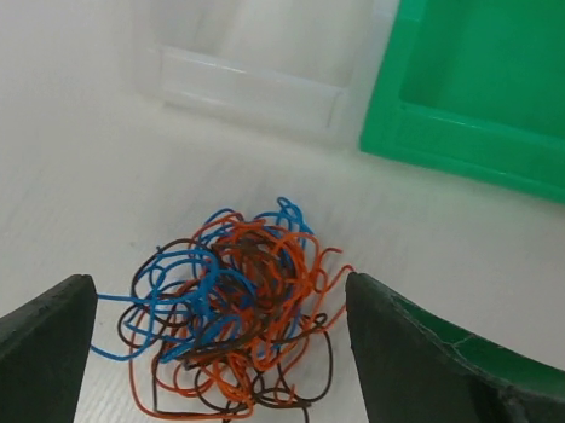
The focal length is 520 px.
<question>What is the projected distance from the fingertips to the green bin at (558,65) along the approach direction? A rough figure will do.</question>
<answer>That'd be 16 centimetres.</answer>
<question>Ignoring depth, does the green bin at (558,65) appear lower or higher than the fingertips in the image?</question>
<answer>The green bin at (558,65) is higher in the image.</answer>
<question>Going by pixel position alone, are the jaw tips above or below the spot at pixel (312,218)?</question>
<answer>The jaw tips appear below the spot at pixel (312,218) in the photo.</answer>
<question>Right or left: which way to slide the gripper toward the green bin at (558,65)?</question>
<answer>Confirmed: right.</answer>
